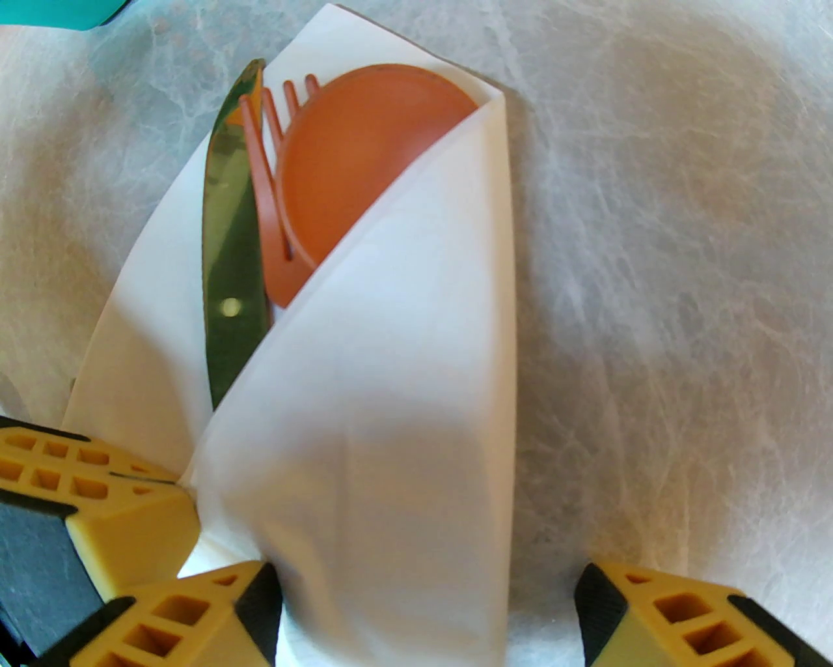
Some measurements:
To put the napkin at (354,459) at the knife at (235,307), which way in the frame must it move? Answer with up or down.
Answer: up
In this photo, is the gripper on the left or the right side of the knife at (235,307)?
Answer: right
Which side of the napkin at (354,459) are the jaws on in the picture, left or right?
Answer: right
